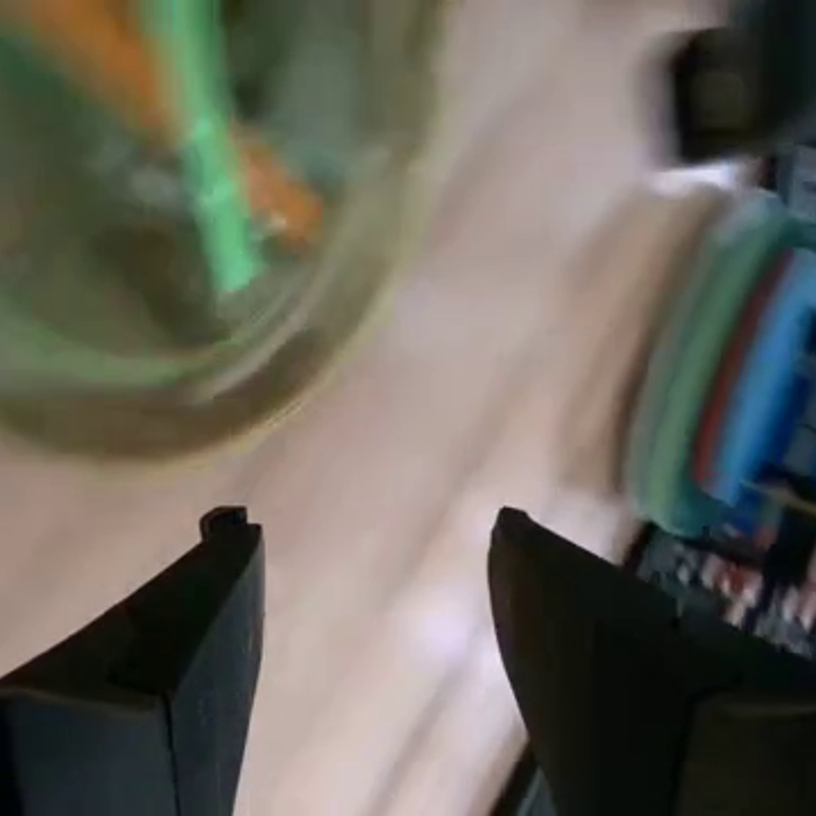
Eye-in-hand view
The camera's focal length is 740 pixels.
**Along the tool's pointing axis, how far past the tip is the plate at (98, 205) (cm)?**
5.7

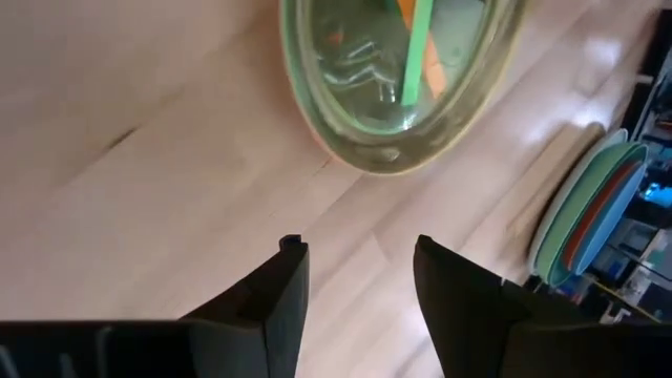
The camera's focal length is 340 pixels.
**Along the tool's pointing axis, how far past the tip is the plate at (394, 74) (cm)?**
7.1

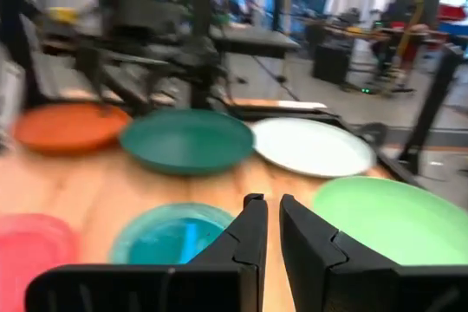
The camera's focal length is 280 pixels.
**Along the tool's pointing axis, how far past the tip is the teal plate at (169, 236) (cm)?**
19.8

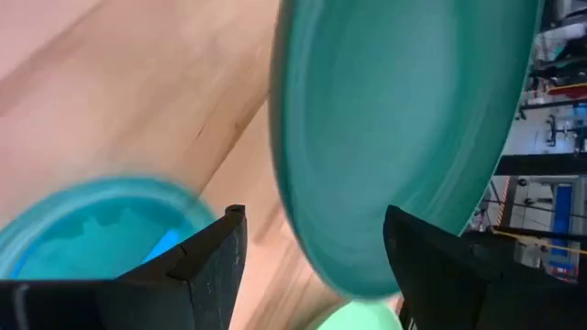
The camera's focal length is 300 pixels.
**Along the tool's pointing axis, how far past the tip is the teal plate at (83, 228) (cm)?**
6.8

